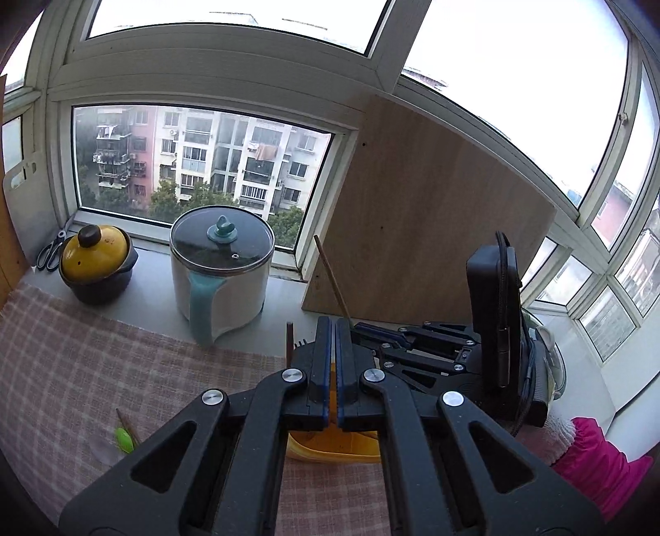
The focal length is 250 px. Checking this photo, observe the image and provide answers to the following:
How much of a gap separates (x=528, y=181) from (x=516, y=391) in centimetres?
51.5

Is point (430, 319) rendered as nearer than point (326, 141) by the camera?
No

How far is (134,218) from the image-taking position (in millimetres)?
475

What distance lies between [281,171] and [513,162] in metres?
0.54

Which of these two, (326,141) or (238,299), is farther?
(326,141)

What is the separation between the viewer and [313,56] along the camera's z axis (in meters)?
0.29

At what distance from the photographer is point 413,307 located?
21.17 inches

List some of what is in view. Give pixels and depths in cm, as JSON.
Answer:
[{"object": "bowl", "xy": [334, 447], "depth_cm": 29.9}]

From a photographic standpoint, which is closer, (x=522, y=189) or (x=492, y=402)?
(x=492, y=402)

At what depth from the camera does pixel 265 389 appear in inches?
2.68

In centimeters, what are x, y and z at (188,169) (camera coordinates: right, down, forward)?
(-29.3, -18.8, 44.1)

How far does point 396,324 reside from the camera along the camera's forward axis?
0.56 m

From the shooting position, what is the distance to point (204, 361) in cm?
34.2

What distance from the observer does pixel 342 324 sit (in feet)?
0.38

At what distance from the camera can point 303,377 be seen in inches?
2.96

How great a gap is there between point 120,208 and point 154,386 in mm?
448

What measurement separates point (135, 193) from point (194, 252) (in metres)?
0.33

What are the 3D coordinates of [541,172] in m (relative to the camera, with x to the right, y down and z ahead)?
(0.577, -0.243, 0.487)
